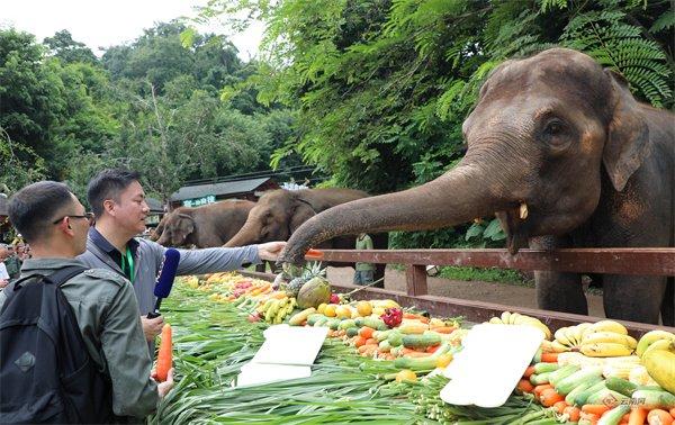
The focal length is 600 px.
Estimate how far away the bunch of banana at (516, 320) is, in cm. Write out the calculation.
Edge pixels: (490, 319), (551, 336)
True span ≈ 33.4 cm
Span in pixels = √((551 - 490)² + (336 - 319)²) = 63 px
Depth = focal length × true span / span in pixels = 600 × 33.4 / 63 = 318.1 cm
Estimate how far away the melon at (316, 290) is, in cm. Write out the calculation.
Edge pixels: (297, 293), (331, 293)
True span ≈ 26.7 cm
Span in pixels = 331 - 297 = 34 px
Depth = focal length × true span / span in pixels = 600 × 26.7 / 34 = 471.2 cm
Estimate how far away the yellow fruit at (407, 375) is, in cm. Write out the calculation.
Edge pixels: (395, 376), (417, 377)
True span ≈ 10.1 cm
Span in pixels = √((417 - 395)² + (377 - 376)²) = 22 px
Depth = focal length × true span / span in pixels = 600 × 10.1 / 22 = 275.5 cm
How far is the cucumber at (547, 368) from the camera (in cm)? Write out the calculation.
Edge pixels: (534, 369), (558, 365)
True span ≈ 10.0 cm
Span in pixels = √((558 - 534)² + (369 - 365)²) = 24 px
Depth = focal length × true span / span in pixels = 600 × 10.0 / 24 = 250.0 cm
